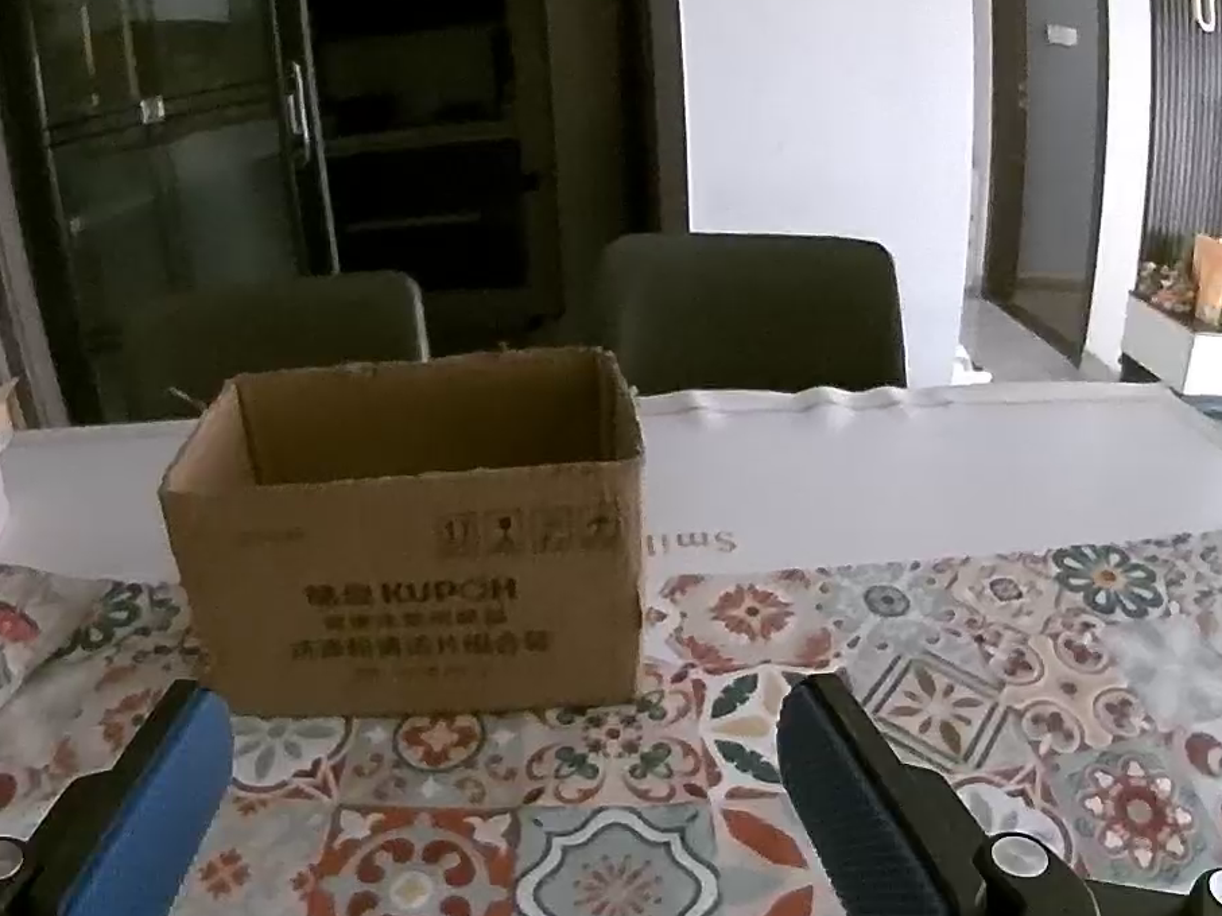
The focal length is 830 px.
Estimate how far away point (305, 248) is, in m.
1.674
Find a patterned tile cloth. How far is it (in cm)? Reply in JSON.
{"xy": [1151, 707], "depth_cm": 35.8}
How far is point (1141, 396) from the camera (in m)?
0.708
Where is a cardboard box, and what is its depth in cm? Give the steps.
Position in the image: (388, 538)
Edge pixels: (174, 553), (640, 521)
Apparent size = √((640 − 174)² + (553 − 521)²) = 467 px
True size ≈ 22.5 cm
Depth = focal length × true size ÷ apparent size = 830 × 22.5 ÷ 467 = 40.0 cm
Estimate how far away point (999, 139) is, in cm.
306.4
